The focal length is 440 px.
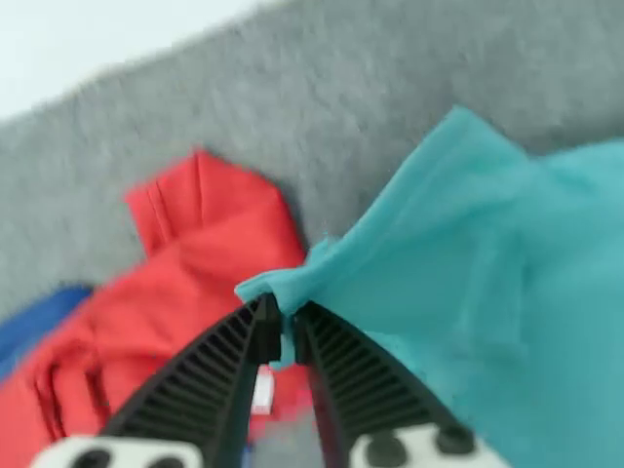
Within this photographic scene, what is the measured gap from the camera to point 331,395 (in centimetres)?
9.4

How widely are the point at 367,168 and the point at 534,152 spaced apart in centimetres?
6.8

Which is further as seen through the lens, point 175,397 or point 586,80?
point 586,80

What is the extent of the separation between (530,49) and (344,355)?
149 millimetres

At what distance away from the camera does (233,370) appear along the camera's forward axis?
3.98 inches

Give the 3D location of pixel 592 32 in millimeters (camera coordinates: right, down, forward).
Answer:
(114, -78, 175)

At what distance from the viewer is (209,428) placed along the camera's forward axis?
0.083 m

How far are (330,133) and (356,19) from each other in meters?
0.049

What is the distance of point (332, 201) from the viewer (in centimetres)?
20.0

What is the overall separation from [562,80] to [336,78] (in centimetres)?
9.0

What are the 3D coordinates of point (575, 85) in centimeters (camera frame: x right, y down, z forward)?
(10.8, -5.7, 17.6)

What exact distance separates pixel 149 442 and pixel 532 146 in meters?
0.176

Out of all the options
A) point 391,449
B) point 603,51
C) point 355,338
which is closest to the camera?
point 391,449

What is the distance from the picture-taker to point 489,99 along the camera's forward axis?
182mm

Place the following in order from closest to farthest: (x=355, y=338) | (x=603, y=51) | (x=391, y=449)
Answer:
(x=391, y=449) → (x=355, y=338) → (x=603, y=51)

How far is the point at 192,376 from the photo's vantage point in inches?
3.85

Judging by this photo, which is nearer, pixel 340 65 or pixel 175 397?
pixel 175 397

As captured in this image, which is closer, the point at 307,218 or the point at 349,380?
the point at 349,380

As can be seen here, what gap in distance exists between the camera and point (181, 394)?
3.54 inches

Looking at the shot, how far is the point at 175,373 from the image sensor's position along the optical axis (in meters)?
0.096

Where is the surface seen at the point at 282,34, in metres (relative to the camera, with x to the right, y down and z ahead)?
(-0.009, -0.087, 0.198)

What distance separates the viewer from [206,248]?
8.15 inches

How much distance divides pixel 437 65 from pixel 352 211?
0.070 metres
